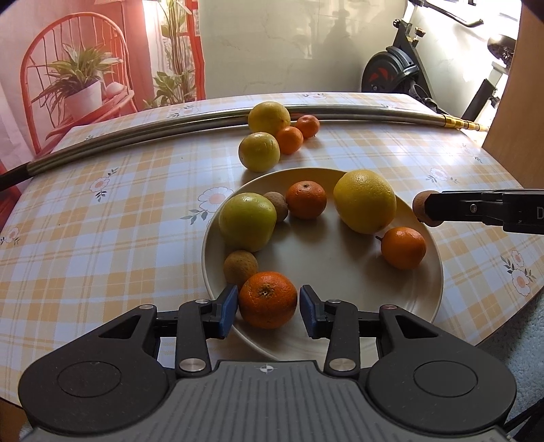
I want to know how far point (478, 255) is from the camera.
0.210 m.
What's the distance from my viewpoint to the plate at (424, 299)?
0.168 m.
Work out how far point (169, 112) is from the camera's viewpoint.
0.437 m.
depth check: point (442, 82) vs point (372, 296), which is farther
Point (442, 82).
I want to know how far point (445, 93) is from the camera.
0.951 m.
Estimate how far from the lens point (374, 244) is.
0.218 m.
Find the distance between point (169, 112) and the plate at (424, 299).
0.505 m.
